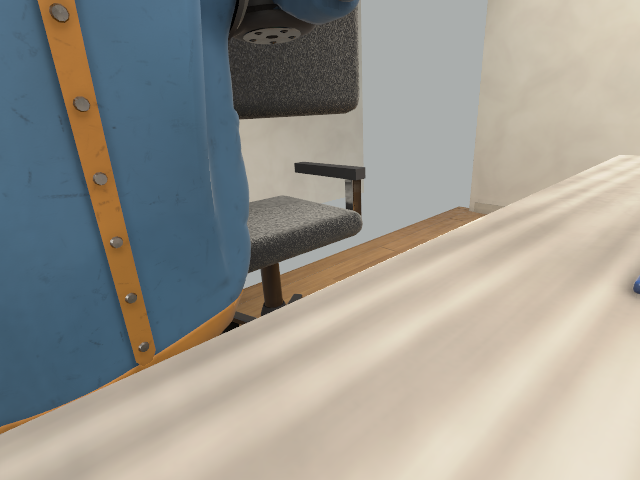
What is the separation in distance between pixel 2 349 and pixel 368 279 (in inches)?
10.27

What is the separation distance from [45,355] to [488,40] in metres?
3.23

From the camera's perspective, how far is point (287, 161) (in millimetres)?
3316

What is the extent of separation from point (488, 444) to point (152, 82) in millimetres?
291

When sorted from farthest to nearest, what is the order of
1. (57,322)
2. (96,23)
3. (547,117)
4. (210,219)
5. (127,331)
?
(547,117) → (210,219) → (127,331) → (57,322) → (96,23)

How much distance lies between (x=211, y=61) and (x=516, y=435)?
0.34 metres

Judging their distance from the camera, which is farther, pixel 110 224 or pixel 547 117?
pixel 547 117

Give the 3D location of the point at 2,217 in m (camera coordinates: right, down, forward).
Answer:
(-0.201, -0.014, 0.218)

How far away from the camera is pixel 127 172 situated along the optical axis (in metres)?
0.26

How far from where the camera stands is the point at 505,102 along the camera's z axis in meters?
2.65

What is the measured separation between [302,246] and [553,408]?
2.919 ft

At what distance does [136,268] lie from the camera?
0.950 ft

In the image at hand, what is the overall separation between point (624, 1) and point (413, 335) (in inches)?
115.00

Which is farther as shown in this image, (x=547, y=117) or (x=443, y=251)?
(x=547, y=117)

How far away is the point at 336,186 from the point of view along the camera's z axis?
380.0cm

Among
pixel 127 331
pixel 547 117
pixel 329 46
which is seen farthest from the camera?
pixel 547 117

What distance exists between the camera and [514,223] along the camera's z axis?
0.35 meters

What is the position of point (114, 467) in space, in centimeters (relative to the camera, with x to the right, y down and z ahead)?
(-7.4, 8.2, 12.3)

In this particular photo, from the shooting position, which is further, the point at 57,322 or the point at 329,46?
the point at 329,46

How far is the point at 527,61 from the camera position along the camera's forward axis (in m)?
2.47

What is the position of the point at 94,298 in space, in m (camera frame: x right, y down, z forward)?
(-0.176, 0.046, 0.269)

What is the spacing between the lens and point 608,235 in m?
0.31

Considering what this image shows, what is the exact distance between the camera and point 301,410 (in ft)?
0.47
